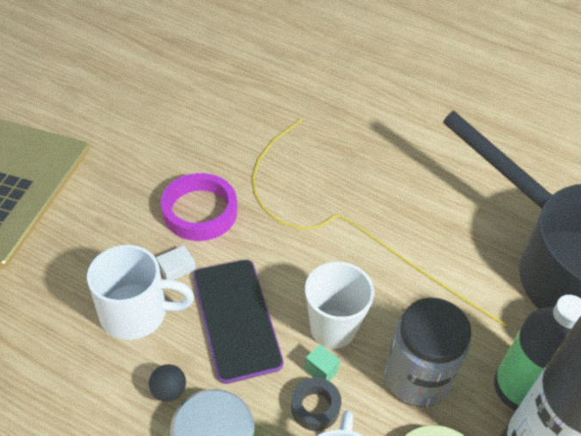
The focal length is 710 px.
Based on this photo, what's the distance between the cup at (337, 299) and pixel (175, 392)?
About 21.7 centimeters
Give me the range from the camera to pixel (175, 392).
About 76.0 centimeters
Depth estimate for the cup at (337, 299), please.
About 84.8 centimeters
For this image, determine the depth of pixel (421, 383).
About 74.4 centimeters
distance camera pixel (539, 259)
About 84.4 centimeters
